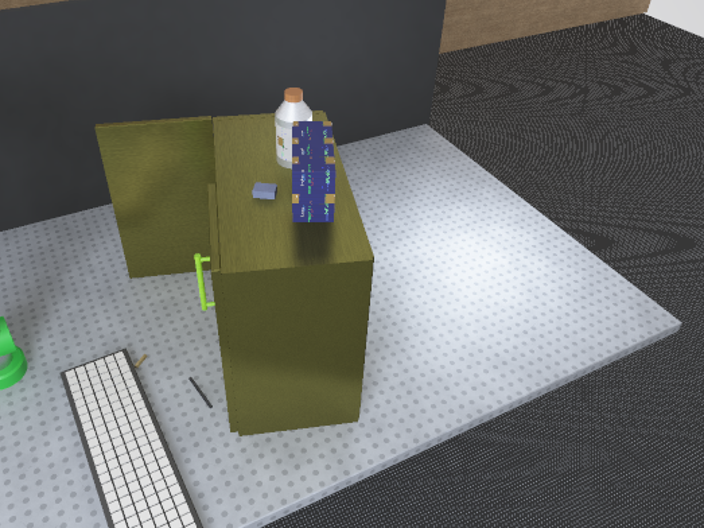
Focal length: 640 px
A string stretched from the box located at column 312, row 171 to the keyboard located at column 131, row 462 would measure 589mm.
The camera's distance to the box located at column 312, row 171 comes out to 923mm.
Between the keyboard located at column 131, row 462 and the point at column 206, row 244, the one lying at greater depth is the point at column 206, row 244.
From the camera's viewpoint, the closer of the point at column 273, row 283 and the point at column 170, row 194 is the point at column 273, row 283.
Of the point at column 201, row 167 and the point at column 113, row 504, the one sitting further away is the point at column 201, row 167.
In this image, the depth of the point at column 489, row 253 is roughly 1563mm.
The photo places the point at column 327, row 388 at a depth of 1100mm.
